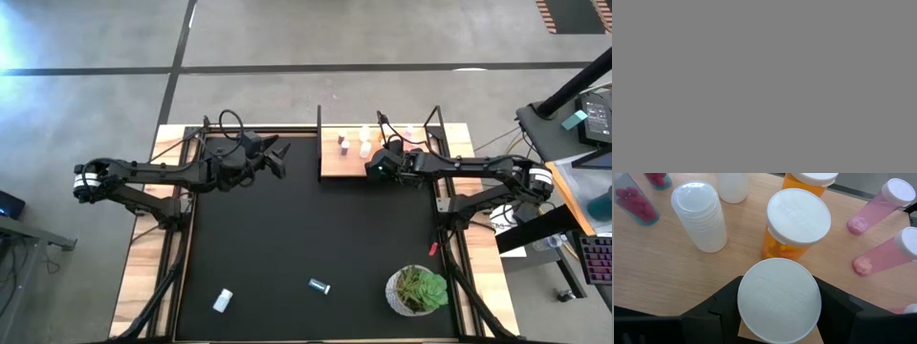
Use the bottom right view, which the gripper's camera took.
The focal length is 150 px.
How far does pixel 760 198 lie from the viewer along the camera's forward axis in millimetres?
188

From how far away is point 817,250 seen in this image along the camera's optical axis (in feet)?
0.564

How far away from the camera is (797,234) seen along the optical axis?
0.098 m

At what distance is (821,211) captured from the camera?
10.7 cm

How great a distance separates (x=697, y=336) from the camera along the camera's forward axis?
0.043 metres

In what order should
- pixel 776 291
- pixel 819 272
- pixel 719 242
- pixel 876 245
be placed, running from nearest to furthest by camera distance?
pixel 776 291, pixel 719 242, pixel 819 272, pixel 876 245

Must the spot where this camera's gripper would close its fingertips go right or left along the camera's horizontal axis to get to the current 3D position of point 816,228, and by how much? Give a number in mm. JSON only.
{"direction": "right", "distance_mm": 23}

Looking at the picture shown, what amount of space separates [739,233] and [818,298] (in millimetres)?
112

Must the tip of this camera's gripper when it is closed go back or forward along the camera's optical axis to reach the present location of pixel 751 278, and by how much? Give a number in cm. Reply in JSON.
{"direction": "back", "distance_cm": 2.3}

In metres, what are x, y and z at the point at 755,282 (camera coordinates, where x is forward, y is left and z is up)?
(0.086, 0.005, -0.013)

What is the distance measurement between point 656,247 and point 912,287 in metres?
0.276

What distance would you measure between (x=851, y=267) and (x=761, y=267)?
4.97 inches

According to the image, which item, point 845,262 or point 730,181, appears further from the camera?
point 845,262

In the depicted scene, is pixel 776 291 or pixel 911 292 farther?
pixel 911 292

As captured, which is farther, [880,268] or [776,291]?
[880,268]

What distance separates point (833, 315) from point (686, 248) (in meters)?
0.143

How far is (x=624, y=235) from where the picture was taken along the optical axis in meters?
0.151

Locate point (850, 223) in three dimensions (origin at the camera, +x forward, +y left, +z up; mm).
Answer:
(184, -103, 42)

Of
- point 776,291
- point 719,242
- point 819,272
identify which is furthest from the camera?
point 819,272

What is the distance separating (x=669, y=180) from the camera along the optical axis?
0.175 m

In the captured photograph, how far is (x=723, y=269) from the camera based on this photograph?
0.151 meters

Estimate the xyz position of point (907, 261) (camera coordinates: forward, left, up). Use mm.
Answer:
(118, -110, -3)

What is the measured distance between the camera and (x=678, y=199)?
0.103 metres

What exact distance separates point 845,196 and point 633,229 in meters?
0.255

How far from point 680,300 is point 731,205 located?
114mm

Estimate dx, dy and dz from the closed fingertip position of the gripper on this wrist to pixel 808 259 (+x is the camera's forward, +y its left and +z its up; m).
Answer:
(0.057, -0.036, 0.018)

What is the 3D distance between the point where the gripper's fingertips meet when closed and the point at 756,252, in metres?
0.061
